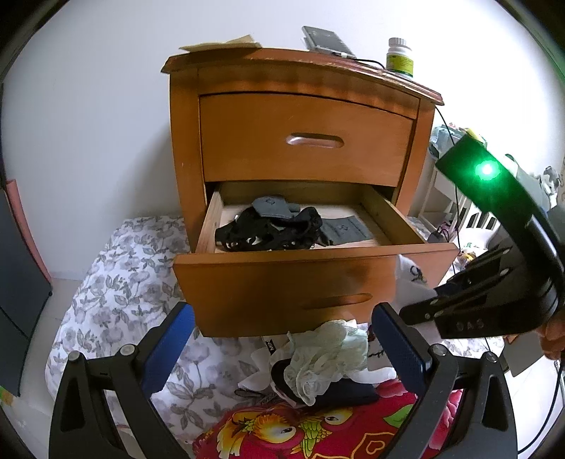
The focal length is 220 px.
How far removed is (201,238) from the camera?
27.7cm

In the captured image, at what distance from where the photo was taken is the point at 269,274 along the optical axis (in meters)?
0.216

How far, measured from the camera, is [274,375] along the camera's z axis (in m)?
0.234

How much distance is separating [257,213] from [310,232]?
101 millimetres

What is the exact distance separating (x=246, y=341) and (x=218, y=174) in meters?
0.322

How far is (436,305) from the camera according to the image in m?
0.130

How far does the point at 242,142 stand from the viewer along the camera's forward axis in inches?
12.37

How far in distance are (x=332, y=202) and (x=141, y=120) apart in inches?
27.26

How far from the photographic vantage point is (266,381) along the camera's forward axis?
0.960ft

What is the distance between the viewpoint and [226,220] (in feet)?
1.417

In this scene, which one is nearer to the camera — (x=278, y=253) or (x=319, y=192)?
(x=278, y=253)

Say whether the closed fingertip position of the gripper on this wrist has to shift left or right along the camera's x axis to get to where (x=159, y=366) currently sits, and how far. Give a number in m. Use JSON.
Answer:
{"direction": "left", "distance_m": 0.050}

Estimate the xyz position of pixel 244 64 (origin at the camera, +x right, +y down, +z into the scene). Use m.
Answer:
(-0.053, -0.256, 0.229)

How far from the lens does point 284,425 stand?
17.3 cm

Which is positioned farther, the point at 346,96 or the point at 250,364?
the point at 250,364

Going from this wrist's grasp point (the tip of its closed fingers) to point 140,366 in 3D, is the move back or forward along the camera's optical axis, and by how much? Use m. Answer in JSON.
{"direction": "back", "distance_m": 0.073}

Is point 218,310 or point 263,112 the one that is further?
point 263,112

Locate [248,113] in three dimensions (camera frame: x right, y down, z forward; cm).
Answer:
(-5.1, -19.8, 28.5)

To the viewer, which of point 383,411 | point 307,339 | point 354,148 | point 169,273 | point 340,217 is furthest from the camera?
point 169,273

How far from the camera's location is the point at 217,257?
205 millimetres

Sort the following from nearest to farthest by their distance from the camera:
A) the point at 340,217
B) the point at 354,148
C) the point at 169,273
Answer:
the point at 354,148, the point at 340,217, the point at 169,273

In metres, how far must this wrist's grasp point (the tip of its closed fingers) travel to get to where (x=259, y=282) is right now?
0.095

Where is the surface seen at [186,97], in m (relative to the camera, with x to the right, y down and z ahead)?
(-0.143, -0.218, 0.248)

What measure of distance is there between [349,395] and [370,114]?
41.7 centimetres

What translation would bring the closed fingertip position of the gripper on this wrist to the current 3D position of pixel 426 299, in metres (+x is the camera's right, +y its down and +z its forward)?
(0.127, 0.015, 0.024)

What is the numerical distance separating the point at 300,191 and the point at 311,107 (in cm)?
22.5

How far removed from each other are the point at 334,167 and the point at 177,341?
1.178ft
